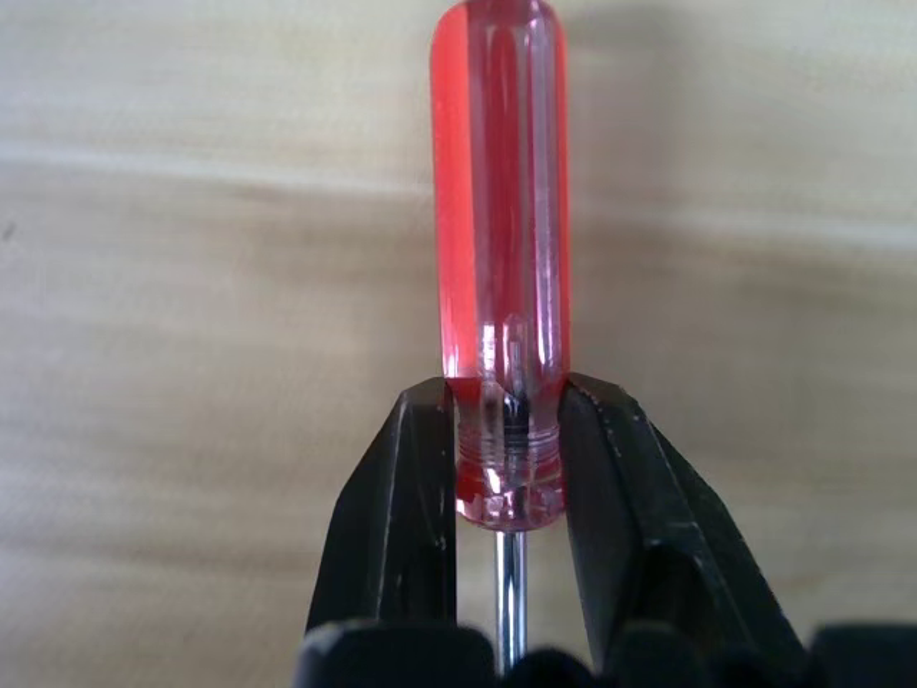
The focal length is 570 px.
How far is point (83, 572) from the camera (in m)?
0.120
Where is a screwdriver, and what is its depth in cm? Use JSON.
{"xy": [497, 60], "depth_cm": 8.9}
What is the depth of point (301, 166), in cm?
11.5
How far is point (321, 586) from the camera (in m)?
0.062
